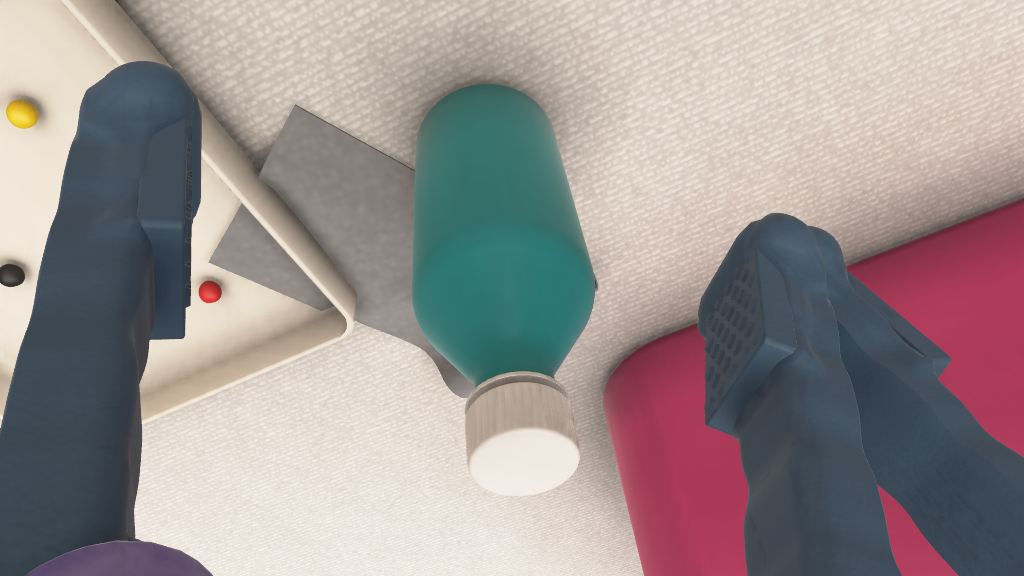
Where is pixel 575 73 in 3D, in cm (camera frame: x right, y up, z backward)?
(2.5, 8.5, -27.5)

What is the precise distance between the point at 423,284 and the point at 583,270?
47 millimetres

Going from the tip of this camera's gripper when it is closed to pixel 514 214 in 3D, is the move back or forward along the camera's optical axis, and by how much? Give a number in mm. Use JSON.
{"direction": "forward", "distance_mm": 67}

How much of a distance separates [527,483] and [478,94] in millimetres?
151

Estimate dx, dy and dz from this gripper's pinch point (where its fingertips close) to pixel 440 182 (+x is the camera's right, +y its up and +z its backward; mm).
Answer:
(-17, 19, -92)

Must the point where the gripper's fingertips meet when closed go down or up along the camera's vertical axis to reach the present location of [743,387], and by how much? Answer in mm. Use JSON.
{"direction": "down", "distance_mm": 32}

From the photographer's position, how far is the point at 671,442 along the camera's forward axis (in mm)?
326

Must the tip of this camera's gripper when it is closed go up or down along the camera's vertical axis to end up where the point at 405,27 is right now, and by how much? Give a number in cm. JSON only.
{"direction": "up", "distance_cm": 8.1}

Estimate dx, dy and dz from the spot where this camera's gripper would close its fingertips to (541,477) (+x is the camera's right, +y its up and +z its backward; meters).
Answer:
(0.014, -0.063, -0.040)

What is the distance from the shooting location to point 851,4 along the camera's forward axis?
0.874 ft

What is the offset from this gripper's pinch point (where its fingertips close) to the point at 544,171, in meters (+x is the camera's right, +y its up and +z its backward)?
(0.017, 0.023, -0.095)

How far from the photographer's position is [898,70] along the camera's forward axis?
0.29m

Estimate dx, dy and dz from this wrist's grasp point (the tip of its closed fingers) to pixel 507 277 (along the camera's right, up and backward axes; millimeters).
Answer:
(5, -13, -58)

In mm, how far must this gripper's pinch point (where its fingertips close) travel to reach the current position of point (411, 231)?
183

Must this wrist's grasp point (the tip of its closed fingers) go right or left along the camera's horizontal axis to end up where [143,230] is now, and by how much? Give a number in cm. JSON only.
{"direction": "left", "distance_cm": 4.1}

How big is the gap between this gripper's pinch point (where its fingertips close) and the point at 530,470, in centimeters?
7.2

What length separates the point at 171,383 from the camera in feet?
1.16

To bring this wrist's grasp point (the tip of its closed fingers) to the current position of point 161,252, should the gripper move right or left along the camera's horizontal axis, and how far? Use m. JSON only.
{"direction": "left", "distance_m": 0.040}

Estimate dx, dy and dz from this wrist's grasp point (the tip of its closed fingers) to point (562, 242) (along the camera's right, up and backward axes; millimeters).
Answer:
(21, -2, -68)
